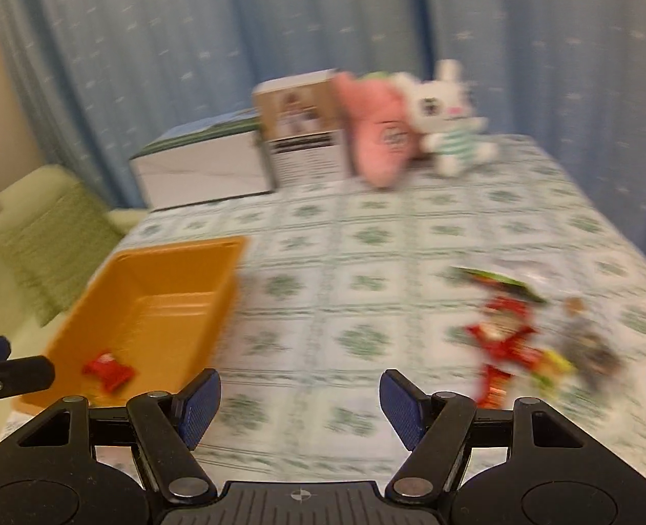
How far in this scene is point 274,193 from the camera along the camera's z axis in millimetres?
675

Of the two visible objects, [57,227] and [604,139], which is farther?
[57,227]

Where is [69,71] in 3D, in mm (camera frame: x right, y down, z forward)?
(-909, -723, 1050)

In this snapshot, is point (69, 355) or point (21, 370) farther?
point (69, 355)

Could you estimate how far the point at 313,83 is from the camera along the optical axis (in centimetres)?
57.6

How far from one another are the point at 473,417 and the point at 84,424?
0.089 meters

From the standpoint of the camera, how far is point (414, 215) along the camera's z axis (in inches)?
20.67

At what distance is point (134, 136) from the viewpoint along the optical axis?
1.199 metres

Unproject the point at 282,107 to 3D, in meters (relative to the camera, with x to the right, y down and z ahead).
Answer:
(-0.066, -0.261, 0.605)

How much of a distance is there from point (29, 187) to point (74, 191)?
0.695ft

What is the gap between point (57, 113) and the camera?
3.807 feet

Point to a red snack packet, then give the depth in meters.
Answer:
(108, 370), 0.363 meters

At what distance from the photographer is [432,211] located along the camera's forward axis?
0.524m

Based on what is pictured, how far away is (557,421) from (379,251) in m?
0.407

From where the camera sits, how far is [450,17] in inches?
24.38

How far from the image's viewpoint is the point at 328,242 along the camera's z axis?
1.683ft

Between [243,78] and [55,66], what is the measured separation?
0.865 meters

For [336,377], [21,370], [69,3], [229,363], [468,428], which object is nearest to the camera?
[468,428]
